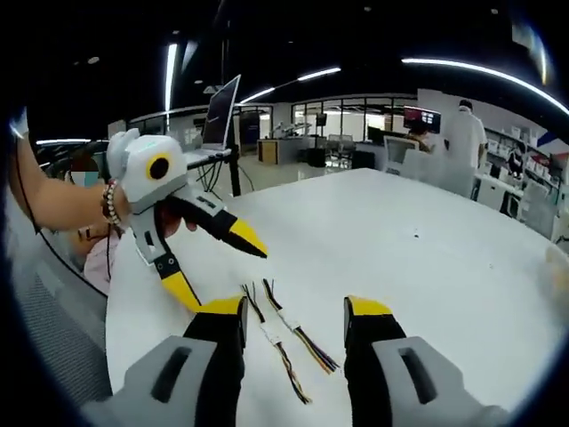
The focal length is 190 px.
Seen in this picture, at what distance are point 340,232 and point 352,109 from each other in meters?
5.81

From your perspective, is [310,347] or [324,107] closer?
[310,347]

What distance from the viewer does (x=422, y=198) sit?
1.877ft

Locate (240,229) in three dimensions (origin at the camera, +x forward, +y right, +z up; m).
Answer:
(0.194, -0.054, -0.013)

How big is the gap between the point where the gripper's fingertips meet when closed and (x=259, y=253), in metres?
0.08

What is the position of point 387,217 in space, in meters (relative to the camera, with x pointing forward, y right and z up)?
(0.443, 0.247, -0.003)

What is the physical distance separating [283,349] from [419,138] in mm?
2136

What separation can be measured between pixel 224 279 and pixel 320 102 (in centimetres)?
622.5

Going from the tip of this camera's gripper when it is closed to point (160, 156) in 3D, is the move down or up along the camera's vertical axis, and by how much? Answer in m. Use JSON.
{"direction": "up", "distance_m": 0.112}

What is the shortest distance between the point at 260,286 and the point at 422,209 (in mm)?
527

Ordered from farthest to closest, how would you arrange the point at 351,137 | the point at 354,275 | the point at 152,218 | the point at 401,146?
the point at 351,137 > the point at 401,146 > the point at 354,275 > the point at 152,218

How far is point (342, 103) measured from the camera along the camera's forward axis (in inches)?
189.81

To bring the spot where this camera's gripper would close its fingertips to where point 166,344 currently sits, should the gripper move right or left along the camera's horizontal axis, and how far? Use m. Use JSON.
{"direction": "left", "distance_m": 0.062}

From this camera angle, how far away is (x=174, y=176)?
0.17 metres

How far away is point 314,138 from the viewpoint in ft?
16.69

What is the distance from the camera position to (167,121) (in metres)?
4.34

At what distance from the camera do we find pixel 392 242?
0.34 meters

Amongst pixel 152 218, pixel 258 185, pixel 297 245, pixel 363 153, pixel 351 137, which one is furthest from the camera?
pixel 351 137

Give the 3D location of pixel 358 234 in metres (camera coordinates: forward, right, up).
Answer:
(0.376, 0.141, -0.037)

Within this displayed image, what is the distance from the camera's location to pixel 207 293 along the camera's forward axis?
23.8 cm

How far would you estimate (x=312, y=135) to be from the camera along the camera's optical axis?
5073 mm

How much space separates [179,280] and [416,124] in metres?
3.35

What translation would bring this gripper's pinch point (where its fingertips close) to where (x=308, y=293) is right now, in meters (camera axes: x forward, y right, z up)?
(0.115, 0.013, -0.050)

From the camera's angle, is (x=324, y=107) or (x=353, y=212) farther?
(x=324, y=107)

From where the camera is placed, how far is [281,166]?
15.483 feet

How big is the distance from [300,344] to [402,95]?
236.09 inches

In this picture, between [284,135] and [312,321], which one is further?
[284,135]
